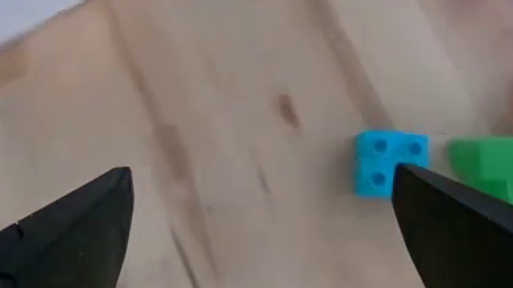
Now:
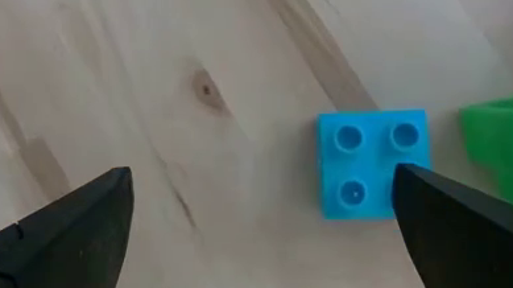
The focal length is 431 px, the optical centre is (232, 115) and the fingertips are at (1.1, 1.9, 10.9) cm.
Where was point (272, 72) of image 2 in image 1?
[330, 101]
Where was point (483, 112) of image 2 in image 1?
[463, 141]
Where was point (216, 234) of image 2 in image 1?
[283, 203]
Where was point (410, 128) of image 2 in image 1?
[417, 145]
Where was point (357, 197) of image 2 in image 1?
[382, 181]
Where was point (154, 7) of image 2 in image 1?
[257, 51]
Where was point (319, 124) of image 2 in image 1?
[360, 138]
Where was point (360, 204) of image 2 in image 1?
[383, 186]
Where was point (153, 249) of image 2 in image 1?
[240, 209]
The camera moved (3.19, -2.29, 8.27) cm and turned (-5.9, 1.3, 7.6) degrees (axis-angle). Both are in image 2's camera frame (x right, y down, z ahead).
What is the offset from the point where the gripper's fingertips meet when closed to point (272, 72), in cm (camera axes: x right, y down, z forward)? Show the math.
Match in image 1: (330, 101)
Lens distortion: small
With the camera's turn undone = (330, 101) rotated by (5.9, -1.3, -7.6) degrees = (315, 44)
Parallax in x = 315 − 272 = 43 px
Pixels from centre = 315 − 232 = 83 px
Depth = (focal length × move right − pixels from centre × move ahead) ÷ parallax = (431 × 3.19 − 83 × 8.27) ÷ 43 = (1374.89 − 686.41) ÷ 43 = 688.48 ÷ 43 = 16.0 cm
Right of the camera = (x − centre x) × depth ÷ focal length = (272 − 232) × 16.0 ÷ 431 = 1.5 cm
Down from the camera = (y − centre y) × depth ÷ focal length = (72 − 115) × 16.0 ÷ 431 = -1.6 cm
From the fingertips = (right, down, depth) − fingertips = (1.5, -1.6, 16.0) − (1.1, 1.9, 10.9) = (0.4, -3.5, 5.1) cm
Between the fingers? no
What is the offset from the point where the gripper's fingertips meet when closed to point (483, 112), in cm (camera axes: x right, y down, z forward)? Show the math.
Match in image 1: (463, 141)
Lens distortion: small
With the camera's turn undone = (463, 141) rotated by (5.9, -1.3, -7.6) degrees = (450, 67)
Parallax in y = 67 − 112 = -45 px
Pixels from centre = 67 − 115 = -48 px
Depth = (focal length × move down − pixels from centre × move ahead) ÷ parallax = (431 × (-2.29) − (-48) × 8.27) ÷ (-45) = (-986.99 − (-396.96)) ÷ (-45) = -590.03 ÷ (-45) = 13.1 cm
Right of the camera = (x − centre x) × depth ÷ focal length = (483 − 232) × 13.1 ÷ 431 = 7.6 cm
Down from the camera = (y − centre y) × depth ÷ focal length = (112 − 115) × 13.1 ÷ 431 = -0.1 cm
From the fingertips = (right, down, depth) − fingertips = (7.6, -0.1, 13.1) − (1.1, 1.9, 10.9) = (6.5, -2.0, 2.2) cm
Between the fingers? no
